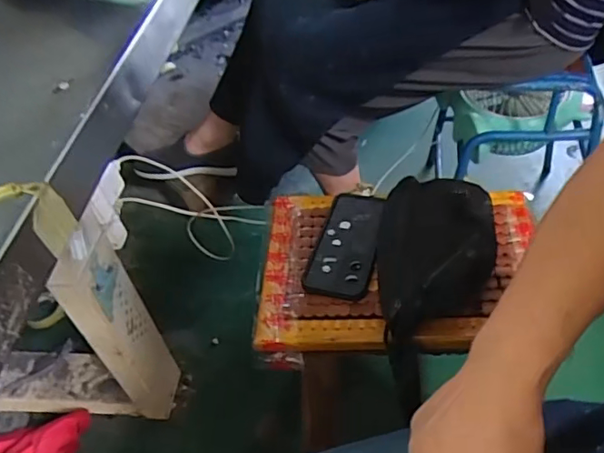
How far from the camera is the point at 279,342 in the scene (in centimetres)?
62.5

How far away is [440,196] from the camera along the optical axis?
697 millimetres

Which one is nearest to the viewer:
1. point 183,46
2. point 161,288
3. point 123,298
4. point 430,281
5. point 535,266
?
point 535,266

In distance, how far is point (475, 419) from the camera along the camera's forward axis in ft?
1.071

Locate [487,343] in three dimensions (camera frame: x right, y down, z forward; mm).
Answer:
(124, 78, 356)

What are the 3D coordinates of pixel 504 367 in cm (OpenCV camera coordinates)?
(12.7, 8.8, 33.3)

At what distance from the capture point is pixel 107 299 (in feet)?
2.621

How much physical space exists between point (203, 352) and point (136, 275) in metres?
0.268

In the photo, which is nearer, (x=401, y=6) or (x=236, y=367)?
(x=401, y=6)

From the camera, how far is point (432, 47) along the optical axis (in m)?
0.896

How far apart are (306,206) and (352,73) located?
0.980 feet

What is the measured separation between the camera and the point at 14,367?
42.33 inches

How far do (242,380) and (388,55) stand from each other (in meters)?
0.702

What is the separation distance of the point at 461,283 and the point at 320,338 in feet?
0.569

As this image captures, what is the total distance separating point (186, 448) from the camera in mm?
1056

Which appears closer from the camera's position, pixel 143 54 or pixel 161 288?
pixel 143 54

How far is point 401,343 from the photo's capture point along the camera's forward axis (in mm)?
600

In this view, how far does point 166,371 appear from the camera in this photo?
1.039 m

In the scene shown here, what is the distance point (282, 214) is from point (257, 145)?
32.1cm

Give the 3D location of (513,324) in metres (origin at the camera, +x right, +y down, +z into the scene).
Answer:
(0.135, 0.063, 0.340)

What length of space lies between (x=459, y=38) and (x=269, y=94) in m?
0.329

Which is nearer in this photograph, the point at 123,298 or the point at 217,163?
the point at 123,298

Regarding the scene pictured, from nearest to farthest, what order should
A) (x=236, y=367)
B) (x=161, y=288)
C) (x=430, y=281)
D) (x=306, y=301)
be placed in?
1. (x=430, y=281)
2. (x=306, y=301)
3. (x=236, y=367)
4. (x=161, y=288)
